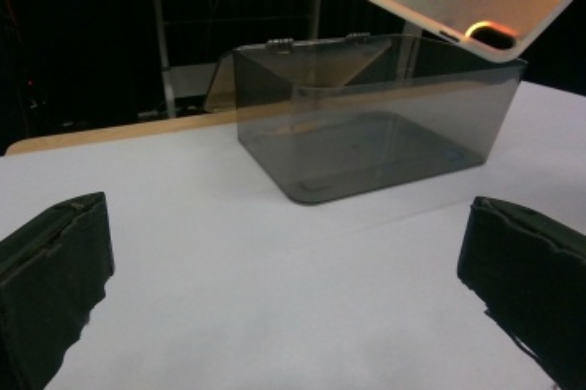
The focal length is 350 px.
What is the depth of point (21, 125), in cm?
123.0
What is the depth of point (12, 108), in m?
1.19
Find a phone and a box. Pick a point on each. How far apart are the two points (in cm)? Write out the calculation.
Phone: at (492, 28), depth: about 23.0 cm
Box: at (370, 112), depth: about 26.3 cm
Gap in the image plane: about 8.5 cm
Depth gap = 26.3 - 23.0 = 3.3 cm
Total distance = sqrt(gap in the image plane^2 + depth gap^2) = sqrt(8.5^2 + 3.3^2) = 9.1 cm
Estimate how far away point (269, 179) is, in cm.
33.0
